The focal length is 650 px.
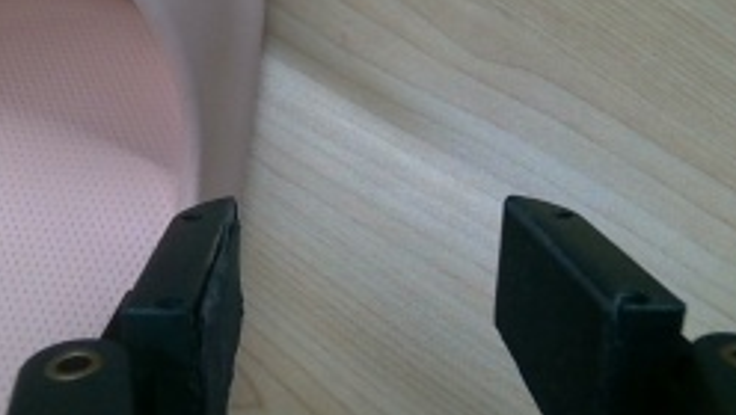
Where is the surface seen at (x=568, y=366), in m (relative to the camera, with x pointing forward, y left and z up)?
(0.084, -0.025, -0.020)

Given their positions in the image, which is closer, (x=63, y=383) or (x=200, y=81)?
(x=63, y=383)

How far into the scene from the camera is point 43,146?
5.80 inches

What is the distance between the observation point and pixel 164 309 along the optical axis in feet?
0.233

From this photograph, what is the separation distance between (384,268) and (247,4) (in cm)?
8.0

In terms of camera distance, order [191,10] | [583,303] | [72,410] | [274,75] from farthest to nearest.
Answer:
[274,75]
[191,10]
[583,303]
[72,410]

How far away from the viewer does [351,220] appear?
18.3 cm

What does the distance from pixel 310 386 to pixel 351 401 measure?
0.012 metres

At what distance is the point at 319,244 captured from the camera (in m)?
0.179

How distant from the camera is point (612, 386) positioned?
0.076 m

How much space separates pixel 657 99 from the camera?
0.210 metres

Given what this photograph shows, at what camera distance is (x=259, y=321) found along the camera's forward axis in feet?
0.560

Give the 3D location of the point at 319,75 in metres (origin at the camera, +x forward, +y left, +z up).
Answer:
(0.193, 0.015, 0.040)

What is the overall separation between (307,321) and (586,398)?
0.103 meters

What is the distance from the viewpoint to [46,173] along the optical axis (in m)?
0.145

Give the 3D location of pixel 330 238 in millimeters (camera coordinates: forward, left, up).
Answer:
(180, 11, -9)

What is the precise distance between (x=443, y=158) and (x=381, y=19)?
1.92 inches

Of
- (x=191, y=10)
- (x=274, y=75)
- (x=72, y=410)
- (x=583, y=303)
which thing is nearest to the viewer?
(x=72, y=410)

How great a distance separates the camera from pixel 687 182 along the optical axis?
8.01 inches

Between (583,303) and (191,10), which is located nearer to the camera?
(583,303)

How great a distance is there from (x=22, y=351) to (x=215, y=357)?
0.076 meters

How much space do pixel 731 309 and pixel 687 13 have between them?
98 mm

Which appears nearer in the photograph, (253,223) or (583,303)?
(583,303)
